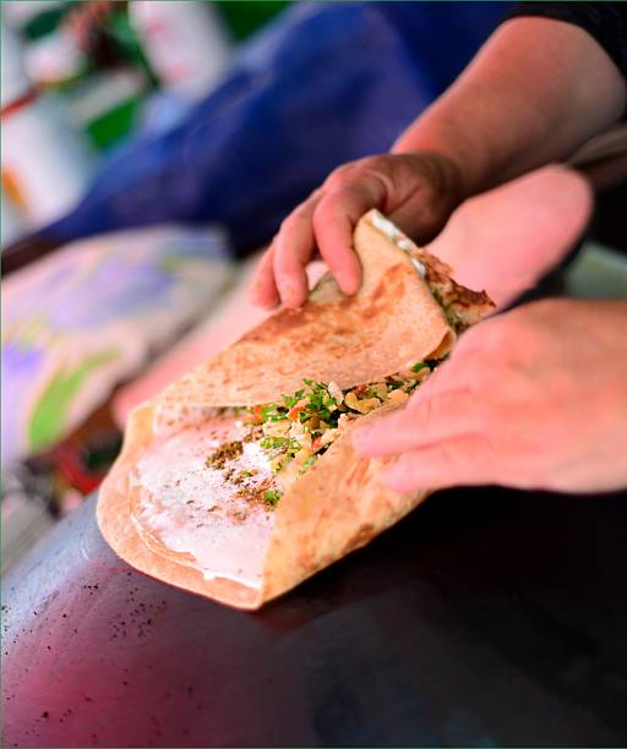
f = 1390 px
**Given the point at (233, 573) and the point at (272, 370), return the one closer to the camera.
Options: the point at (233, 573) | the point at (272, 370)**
the point at (233, 573)

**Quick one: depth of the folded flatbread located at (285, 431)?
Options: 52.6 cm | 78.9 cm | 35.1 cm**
78.9 cm

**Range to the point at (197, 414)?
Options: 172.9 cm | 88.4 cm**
88.4 cm

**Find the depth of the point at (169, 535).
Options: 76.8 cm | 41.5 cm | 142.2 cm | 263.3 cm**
76.8 cm

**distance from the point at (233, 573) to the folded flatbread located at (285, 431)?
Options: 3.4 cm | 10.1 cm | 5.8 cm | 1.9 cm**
10.1 cm

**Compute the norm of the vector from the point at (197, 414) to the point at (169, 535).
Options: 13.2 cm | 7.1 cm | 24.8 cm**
13.2 cm

